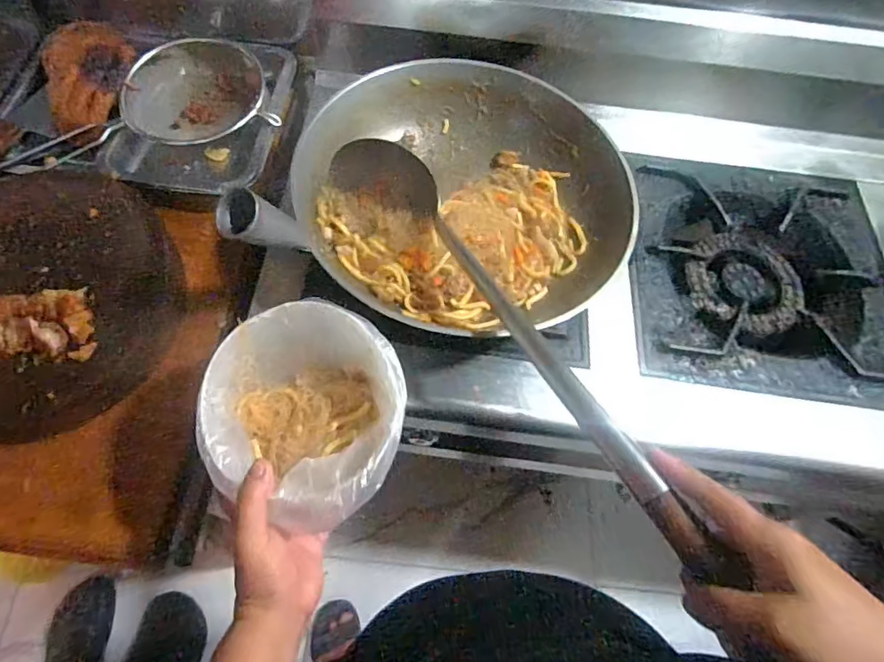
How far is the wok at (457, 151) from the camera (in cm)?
55.4
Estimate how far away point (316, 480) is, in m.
0.38
